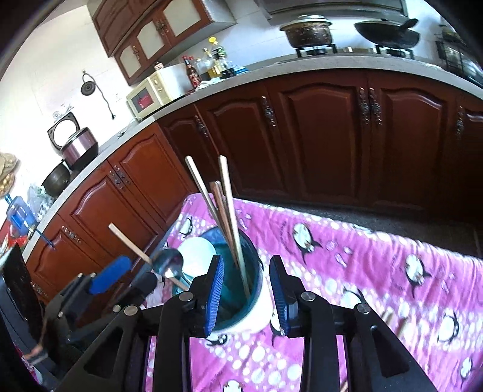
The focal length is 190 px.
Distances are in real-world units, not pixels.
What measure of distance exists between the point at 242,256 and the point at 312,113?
664 millimetres

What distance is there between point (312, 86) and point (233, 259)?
66.5 cm

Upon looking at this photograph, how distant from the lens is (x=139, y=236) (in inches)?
42.55

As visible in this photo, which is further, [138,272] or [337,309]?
[138,272]

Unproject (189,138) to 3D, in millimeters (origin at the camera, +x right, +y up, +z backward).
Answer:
(-331, 463, -1041)

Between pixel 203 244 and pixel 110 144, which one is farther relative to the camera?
pixel 110 144

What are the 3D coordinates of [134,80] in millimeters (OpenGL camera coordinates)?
(-959, 1193, -1116)

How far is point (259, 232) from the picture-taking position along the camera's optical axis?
0.336 meters

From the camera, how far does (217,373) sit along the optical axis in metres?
0.208

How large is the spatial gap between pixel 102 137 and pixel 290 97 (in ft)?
4.782

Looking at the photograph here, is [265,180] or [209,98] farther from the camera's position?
[265,180]

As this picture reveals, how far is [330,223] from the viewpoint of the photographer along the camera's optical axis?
0.272m

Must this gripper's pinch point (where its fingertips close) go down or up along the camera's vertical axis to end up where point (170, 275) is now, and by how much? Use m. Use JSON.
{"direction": "down", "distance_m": 0.039}

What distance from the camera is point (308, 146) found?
74.8cm

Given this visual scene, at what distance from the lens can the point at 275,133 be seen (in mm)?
778

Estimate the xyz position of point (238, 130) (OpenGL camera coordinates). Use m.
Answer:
(-0.020, 0.413, -0.854)

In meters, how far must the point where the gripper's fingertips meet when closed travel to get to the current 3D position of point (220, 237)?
0.111

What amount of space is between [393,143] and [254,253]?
0.732m

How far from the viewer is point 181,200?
4.383ft

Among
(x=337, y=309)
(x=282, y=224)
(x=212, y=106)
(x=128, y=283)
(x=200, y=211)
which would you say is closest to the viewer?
(x=337, y=309)

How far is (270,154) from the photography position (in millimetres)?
884

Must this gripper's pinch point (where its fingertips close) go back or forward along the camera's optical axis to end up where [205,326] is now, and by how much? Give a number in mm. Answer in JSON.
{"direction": "back", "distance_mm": 67}

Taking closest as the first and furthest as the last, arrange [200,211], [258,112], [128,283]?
[200,211]
[258,112]
[128,283]

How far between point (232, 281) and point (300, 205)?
2.934 feet

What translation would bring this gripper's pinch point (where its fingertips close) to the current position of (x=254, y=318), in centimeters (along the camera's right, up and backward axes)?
(1.2, -8.4, -6.1)

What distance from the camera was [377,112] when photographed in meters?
0.468

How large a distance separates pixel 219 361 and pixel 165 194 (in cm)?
117.4
